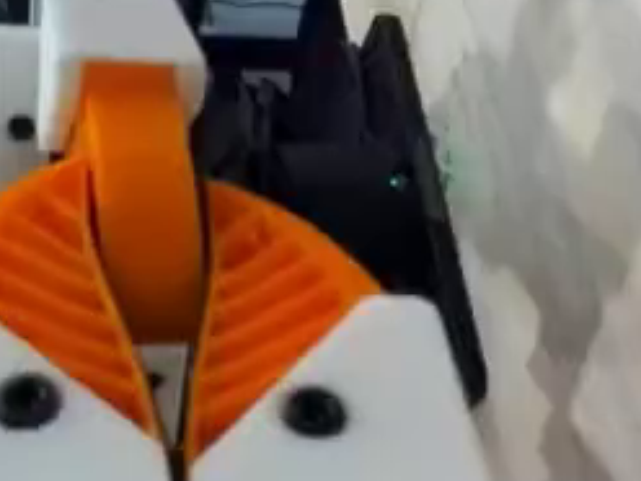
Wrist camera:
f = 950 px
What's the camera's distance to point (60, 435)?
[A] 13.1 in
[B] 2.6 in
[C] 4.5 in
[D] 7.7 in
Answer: [C] 4.5 in
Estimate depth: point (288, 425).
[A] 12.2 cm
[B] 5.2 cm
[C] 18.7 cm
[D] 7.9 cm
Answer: [A] 12.2 cm
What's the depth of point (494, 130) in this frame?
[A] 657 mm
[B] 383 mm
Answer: [B] 383 mm
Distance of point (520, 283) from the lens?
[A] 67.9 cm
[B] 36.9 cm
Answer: [B] 36.9 cm
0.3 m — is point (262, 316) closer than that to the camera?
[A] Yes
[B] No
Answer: [A] Yes
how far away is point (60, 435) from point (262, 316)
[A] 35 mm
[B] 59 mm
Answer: [A] 35 mm
